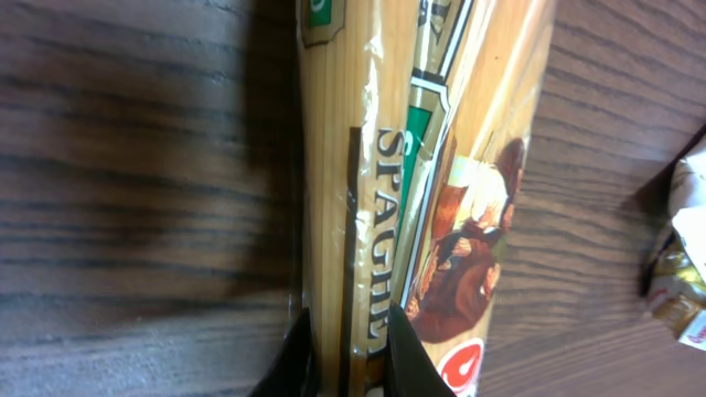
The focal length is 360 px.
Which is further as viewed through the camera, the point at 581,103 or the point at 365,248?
the point at 581,103

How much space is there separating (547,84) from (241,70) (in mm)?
119

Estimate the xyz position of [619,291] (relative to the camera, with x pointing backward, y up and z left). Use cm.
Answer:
(-21.6, -5.8, -16.5)

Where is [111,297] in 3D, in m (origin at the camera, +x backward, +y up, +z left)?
(-0.086, -0.024, 0.058)

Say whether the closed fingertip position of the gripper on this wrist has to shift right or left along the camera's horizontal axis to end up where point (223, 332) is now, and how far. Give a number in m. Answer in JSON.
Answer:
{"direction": "left", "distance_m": 0.036}

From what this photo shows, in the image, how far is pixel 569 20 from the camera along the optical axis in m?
0.140

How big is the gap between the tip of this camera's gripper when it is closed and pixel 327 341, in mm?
30

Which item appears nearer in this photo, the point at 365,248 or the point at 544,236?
the point at 365,248

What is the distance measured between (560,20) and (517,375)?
0.547 feet

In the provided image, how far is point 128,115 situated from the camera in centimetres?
7.9

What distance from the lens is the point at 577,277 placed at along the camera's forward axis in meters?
0.189

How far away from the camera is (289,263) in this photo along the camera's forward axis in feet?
0.348

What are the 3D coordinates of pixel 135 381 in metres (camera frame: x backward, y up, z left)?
(-0.093, -0.048, 0.056)

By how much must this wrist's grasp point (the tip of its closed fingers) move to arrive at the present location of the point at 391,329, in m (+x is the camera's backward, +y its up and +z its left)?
(0.026, 0.009, -0.008)

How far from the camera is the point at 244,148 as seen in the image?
93mm

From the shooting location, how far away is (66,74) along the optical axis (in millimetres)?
72

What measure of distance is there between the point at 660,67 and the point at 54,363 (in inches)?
10.58

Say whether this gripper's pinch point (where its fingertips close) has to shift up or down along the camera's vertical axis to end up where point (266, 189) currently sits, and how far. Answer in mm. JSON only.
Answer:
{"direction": "up", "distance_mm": 37}

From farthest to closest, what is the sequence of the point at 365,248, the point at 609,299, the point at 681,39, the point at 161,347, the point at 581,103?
the point at 609,299 > the point at 681,39 > the point at 581,103 > the point at 161,347 > the point at 365,248

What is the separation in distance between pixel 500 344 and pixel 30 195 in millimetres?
182

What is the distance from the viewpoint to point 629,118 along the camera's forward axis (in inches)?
7.01

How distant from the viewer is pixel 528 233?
0.160 metres

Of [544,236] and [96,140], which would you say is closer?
[96,140]

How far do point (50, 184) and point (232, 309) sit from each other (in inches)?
2.07

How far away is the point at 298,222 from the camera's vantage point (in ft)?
0.343

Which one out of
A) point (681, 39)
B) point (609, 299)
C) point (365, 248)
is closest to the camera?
point (365, 248)

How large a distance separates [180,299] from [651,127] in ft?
0.777
